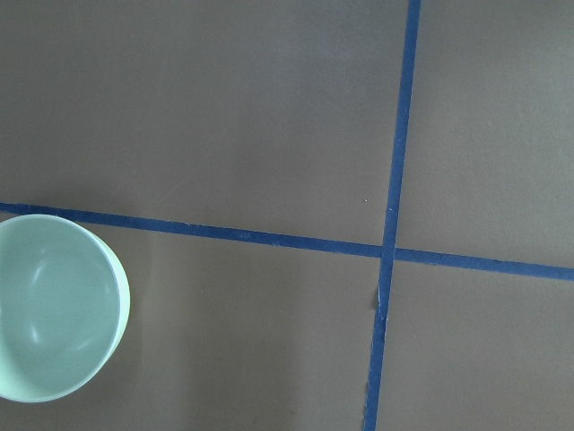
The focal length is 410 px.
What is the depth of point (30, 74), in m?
0.377
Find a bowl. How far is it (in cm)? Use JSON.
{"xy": [65, 291], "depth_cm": 35.7}
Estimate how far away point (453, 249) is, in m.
0.342
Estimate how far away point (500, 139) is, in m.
0.345
